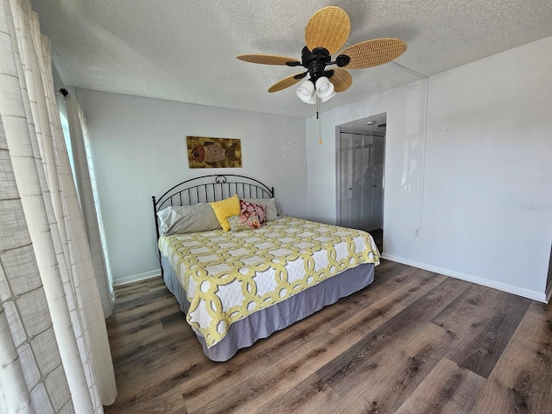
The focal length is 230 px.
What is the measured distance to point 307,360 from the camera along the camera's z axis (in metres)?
1.65

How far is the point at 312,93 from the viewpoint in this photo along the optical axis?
73.6 inches

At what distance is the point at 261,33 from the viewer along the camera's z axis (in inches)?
71.1

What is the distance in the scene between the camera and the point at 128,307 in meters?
2.43

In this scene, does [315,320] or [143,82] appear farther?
[143,82]

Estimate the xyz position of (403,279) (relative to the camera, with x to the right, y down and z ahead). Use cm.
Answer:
(157, 90, 279)

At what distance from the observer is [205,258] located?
1.99 metres

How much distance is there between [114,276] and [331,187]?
362cm

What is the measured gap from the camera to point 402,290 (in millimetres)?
2541

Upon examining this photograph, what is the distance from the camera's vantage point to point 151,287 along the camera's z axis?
286 cm

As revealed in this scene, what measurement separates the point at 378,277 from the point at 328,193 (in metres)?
1.83

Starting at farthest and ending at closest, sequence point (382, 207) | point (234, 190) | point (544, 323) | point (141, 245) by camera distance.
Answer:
point (382, 207) > point (234, 190) > point (141, 245) > point (544, 323)

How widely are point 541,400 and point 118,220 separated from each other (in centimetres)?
404

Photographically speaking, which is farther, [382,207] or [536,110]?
[382,207]

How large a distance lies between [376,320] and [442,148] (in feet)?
7.12

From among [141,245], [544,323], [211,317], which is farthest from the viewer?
[141,245]

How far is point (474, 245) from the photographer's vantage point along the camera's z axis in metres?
2.62

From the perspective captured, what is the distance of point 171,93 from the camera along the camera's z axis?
2.87 m

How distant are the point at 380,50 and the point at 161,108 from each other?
9.07 feet

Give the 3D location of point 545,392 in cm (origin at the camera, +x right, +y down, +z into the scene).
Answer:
(160, 110, 135)

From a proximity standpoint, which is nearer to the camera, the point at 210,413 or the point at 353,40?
the point at 210,413

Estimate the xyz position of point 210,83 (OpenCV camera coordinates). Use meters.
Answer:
(-0.77, -1.44, 2.64)

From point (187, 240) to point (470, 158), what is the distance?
3.33 meters
